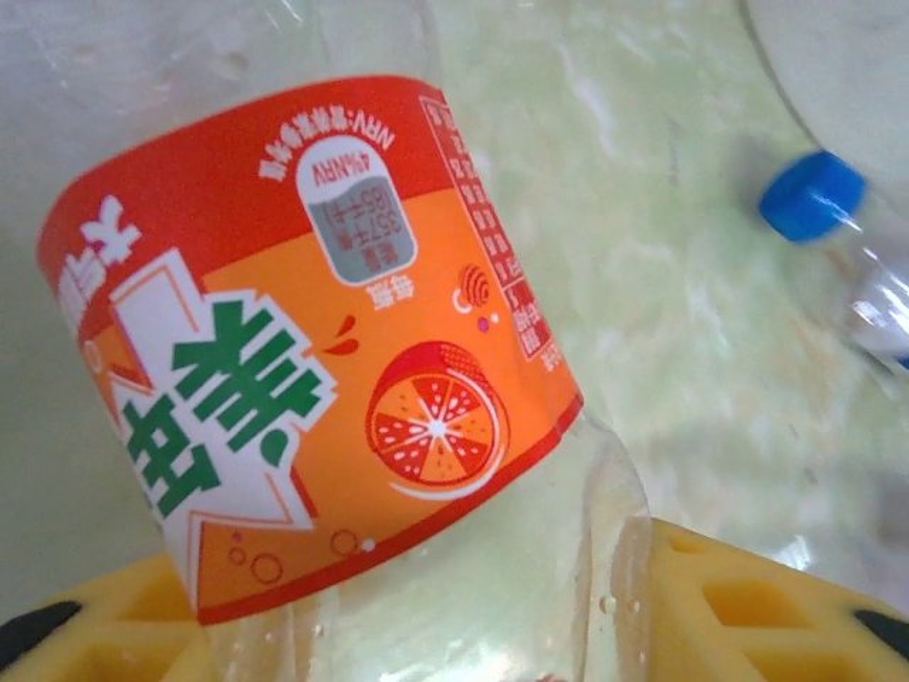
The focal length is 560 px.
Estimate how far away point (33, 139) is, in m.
0.120
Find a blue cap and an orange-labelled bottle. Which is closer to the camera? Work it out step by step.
Blue cap: pixel (811, 195), depth ≈ 19.3 cm
Orange-labelled bottle: pixel (327, 370), depth ≈ 5.6 cm
Depths: 5.6 < 19.3
Closer: orange-labelled bottle
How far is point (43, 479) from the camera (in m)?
0.111
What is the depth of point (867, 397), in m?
0.236
